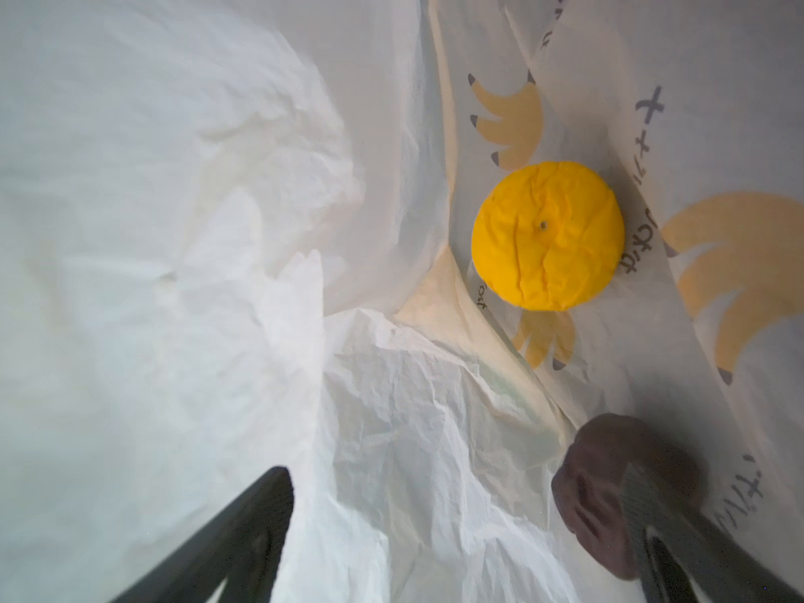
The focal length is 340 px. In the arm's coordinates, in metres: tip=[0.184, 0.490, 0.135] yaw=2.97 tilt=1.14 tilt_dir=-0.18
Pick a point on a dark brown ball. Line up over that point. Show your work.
Dark brown ball: at (596, 501)
Where the gripper would land: (706, 366)
Error right in the picture ≈ -0.001 m
Error up in the picture ≈ -0.053 m
Picture right, in the arm's axes = (cos(yaw), sin(yaw)) = (cos(2.97), sin(2.97)) = (-0.985, 0.171)
Picture up, in the arm's axes = (-sin(yaw), cos(yaw)) = (-0.171, -0.985)
Move = error right × picture right + error up × picture up = -0.001 × (-0.985, 0.171) + (-0.053) × (-0.171, -0.985) = (0.010, 0.052) m
New position = tip + move = (0.184, 0.490) + (0.010, 0.052) = (0.194, 0.542) m
Distance to move = √(0.010² + 0.052²) = 0.053 m
Already lined up (within 0.02 m)? 0.053 ≥ 0.02, so no
